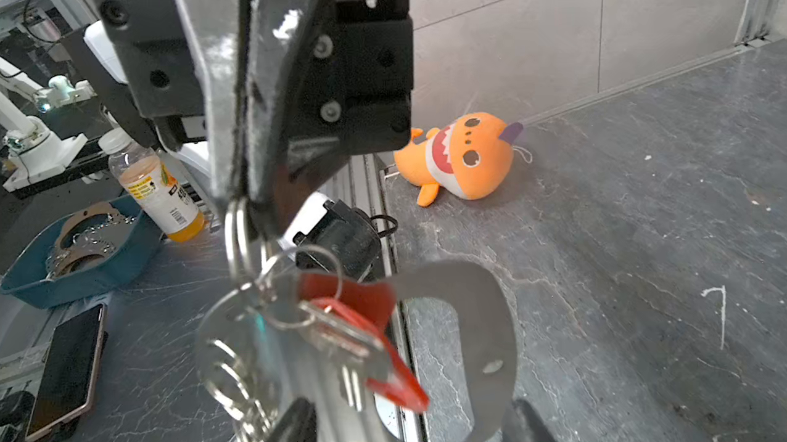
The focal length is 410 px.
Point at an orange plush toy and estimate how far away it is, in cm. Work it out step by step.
Pixel: (462, 157)
Opposite edges: (453, 123), (473, 199)
Size in the image = √((473 − 453)² + (199 − 123)²) = 79 px
Actual size ≈ 10.5 cm
Depth = focal length × actual size ÷ size in the image = 410 × 10.5 ÷ 79 = 54.5 cm
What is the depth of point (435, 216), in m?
0.613
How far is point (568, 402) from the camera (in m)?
0.394
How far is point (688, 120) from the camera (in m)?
0.614
